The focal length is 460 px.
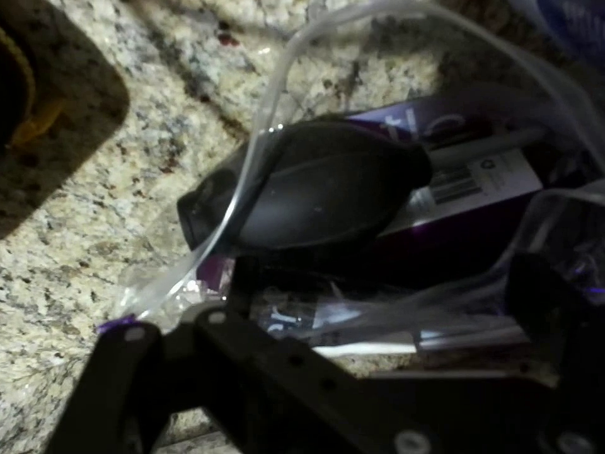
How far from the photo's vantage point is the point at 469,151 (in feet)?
0.574

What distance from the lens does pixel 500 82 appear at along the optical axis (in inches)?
8.04

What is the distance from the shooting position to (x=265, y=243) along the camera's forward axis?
0.165m

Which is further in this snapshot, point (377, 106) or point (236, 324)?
point (377, 106)

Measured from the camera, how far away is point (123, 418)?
82 millimetres

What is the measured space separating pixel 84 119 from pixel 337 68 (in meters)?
0.111

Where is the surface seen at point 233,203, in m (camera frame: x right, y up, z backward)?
(-0.024, 0.008, -0.162)

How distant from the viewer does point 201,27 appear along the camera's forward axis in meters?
0.180

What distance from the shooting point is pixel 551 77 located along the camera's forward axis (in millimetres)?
190

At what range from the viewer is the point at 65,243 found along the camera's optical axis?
0.244 meters

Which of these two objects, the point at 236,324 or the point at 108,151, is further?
the point at 108,151

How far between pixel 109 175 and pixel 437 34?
159 millimetres

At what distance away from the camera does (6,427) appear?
0.290 metres

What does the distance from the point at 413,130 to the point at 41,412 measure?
275 mm

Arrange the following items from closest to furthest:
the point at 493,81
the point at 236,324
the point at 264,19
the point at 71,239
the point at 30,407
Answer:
1. the point at 236,324
2. the point at 264,19
3. the point at 493,81
4. the point at 71,239
5. the point at 30,407

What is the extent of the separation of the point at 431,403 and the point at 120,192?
18.7 cm

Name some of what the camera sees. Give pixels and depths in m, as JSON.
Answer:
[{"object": "purple packaging", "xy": [462, 232], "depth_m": 0.166}]

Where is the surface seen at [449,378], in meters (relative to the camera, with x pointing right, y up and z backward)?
(0.030, -0.031, -0.096)
